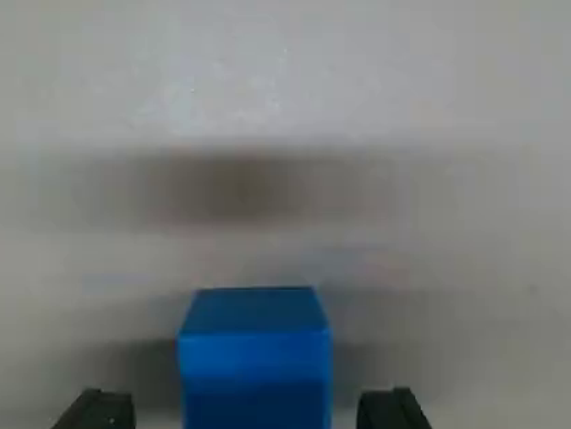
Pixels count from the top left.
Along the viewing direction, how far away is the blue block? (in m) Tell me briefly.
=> 0.16 m, roughly.
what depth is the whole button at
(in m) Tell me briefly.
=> I don't see any whole button in this image.
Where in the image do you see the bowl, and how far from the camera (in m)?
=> No bowl in view, so I can't say.
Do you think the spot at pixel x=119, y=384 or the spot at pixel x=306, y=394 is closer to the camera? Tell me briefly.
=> I'd say the spot at pixel x=306, y=394.
